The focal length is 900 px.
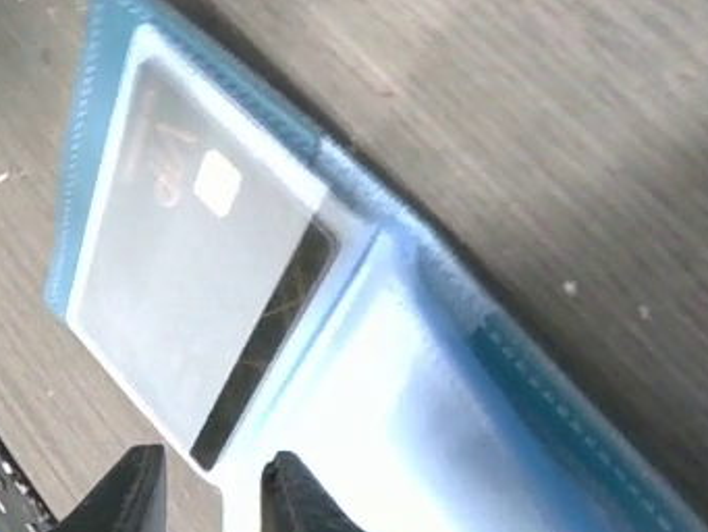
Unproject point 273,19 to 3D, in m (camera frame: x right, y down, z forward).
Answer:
(-0.015, -0.043, 0.164)

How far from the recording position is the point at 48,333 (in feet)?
0.865

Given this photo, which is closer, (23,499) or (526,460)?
(526,460)

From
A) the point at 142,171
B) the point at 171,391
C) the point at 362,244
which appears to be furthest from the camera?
the point at 171,391

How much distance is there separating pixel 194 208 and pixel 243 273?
1.6 centimetres

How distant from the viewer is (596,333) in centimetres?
14.2

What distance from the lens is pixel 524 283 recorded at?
0.485ft

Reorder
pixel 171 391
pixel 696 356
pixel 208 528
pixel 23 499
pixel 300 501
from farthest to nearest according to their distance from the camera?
pixel 23 499
pixel 208 528
pixel 171 391
pixel 696 356
pixel 300 501

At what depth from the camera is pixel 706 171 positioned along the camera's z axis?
4.89 inches

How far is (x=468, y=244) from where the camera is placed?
15.2 centimetres

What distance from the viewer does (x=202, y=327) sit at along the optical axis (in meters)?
0.190

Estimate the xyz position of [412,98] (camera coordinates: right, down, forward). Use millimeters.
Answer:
(9, -26, 150)

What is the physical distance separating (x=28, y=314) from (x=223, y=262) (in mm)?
119

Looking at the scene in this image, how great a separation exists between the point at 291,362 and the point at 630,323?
0.212ft

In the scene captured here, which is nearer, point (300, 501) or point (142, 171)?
point (300, 501)

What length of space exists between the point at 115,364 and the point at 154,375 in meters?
0.017

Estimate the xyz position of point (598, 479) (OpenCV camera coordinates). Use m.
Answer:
(0.035, 0.031, 0.135)

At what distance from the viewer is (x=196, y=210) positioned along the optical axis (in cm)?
17.7

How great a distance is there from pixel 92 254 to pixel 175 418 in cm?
4.4

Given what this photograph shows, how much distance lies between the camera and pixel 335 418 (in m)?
0.169

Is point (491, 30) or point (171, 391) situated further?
point (171, 391)

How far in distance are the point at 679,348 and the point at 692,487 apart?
0.023 metres

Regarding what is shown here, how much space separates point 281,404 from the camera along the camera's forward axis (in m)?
0.182
